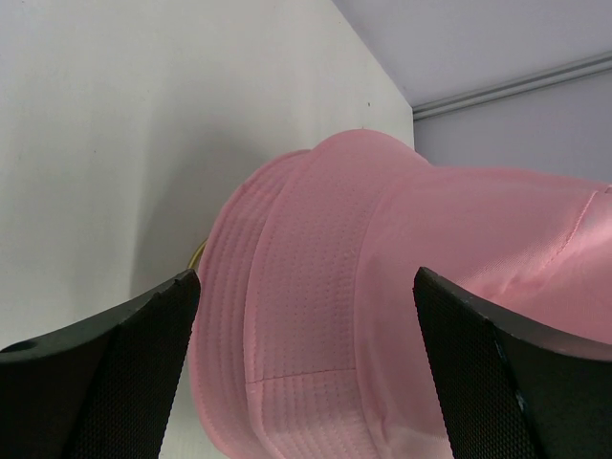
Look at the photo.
Q: How far is the spot at (34, 267) from where the picture was taken? (Unit: cm) Round it. Just the number.
A: 21
Q: How far is the spot at (585, 385) from where the picture was taken? (Unit: cm) Round it. Just the number.
A: 6
Q: How far is the spot at (381, 66) from where the picture was taken? (Unit: cm) Round it. Just the number.
A: 74
Q: How far is the spot at (129, 195) from where the picture was taken? (Unit: cm) Round it. Just the number.
A: 26
Q: How far is the spot at (457, 43) from where the picture was taken? (Unit: cm) Round it. Just the number.
A: 70
Q: How far is the spot at (491, 364) from where the picture was taken? (Unit: cm) Round it. Just the number.
A: 9
Q: What is the distance between the camera and the spot at (299, 271)? (Unit: cm) Round it. Just the number.
A: 19
Q: Measure how far the spot at (491, 364) and the spot at (299, 271) are from each other. (Unit: cm) Round it. Just the number.
A: 12
